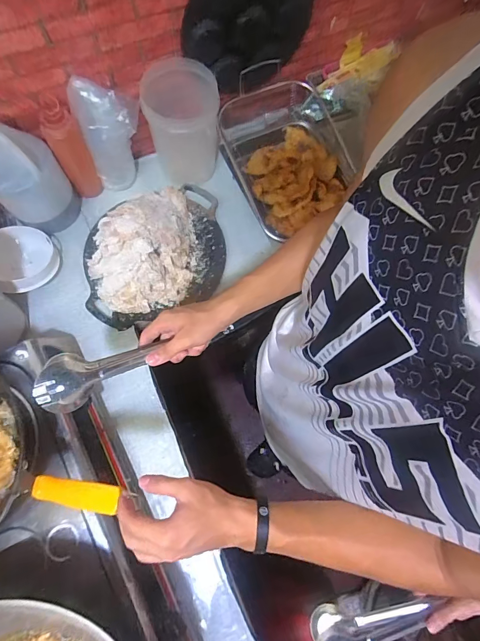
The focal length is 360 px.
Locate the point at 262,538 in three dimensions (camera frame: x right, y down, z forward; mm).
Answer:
(24, 234, 384)

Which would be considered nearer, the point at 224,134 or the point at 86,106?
the point at 86,106

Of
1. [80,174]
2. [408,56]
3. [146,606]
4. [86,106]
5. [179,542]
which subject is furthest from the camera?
[408,56]

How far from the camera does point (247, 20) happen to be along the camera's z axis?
700mm

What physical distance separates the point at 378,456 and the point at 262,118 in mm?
878

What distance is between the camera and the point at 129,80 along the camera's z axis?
0.742m

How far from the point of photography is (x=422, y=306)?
235 millimetres

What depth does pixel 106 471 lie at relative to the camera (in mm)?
662

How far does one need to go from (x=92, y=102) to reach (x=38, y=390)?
22.06 inches

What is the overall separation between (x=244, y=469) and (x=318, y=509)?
103.3 centimetres

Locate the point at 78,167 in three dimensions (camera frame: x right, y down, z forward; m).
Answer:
(-0.360, -0.340, 0.798)

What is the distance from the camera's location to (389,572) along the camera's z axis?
0.362 metres

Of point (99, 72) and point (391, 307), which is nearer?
point (391, 307)

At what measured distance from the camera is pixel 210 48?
727mm

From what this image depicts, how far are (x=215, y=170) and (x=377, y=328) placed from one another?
2.511 ft

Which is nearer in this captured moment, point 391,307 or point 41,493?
point 391,307

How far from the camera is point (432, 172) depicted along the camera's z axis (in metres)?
0.229

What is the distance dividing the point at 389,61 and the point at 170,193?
64.4 cm

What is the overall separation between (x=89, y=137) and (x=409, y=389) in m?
0.772

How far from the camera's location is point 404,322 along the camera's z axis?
0.824 feet

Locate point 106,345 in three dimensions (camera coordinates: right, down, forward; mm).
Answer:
(-300, 56, 801)

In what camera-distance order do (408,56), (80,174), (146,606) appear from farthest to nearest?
1. (408,56)
2. (80,174)
3. (146,606)

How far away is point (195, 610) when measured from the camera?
25.25 inches
